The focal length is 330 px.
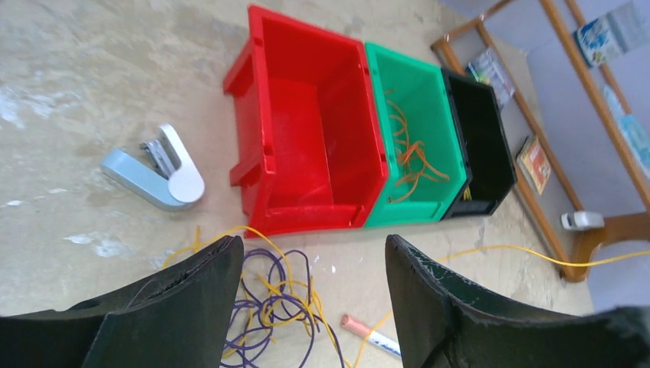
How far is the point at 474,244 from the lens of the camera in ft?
1.57

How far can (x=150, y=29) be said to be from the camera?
28.8 cm

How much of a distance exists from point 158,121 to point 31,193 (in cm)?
9.8

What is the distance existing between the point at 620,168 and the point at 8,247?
35.80 inches

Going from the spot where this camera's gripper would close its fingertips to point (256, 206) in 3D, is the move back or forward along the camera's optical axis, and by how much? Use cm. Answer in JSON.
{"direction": "forward", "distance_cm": 9.8}

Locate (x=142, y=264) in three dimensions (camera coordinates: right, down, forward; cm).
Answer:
(-13.8, 5.6, 24.0)

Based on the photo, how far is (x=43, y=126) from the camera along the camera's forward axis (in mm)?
228

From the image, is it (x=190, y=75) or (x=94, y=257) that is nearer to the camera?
(x=94, y=257)

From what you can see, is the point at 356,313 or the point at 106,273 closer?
the point at 106,273

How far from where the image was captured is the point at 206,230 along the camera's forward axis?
0.27 m

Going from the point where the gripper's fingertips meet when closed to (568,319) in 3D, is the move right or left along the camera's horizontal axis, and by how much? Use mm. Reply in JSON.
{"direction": "right", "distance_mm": 38}

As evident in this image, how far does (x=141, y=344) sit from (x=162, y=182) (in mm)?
194

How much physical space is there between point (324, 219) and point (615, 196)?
2.259ft

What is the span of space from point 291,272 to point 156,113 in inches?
7.11

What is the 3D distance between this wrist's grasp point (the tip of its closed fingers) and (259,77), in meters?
0.15

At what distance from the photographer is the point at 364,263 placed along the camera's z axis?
0.36m

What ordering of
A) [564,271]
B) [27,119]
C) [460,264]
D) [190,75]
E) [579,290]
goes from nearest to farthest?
[27,119]
[190,75]
[460,264]
[564,271]
[579,290]

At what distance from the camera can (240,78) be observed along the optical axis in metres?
0.29

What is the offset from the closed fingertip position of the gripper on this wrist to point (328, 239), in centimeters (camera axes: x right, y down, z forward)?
(0.6, 2.9, 19.0)

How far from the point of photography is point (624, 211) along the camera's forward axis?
649mm

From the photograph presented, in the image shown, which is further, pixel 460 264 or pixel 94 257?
pixel 460 264

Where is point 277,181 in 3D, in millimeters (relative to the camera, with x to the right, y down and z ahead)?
(-51, -6, 320)

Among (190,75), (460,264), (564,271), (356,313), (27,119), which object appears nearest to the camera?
(27,119)

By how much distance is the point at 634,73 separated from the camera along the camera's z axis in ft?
2.16

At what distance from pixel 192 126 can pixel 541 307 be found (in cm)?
59.2

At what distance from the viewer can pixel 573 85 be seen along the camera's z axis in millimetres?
725

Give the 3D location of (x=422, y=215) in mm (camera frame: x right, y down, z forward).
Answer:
(106, 33, 376)
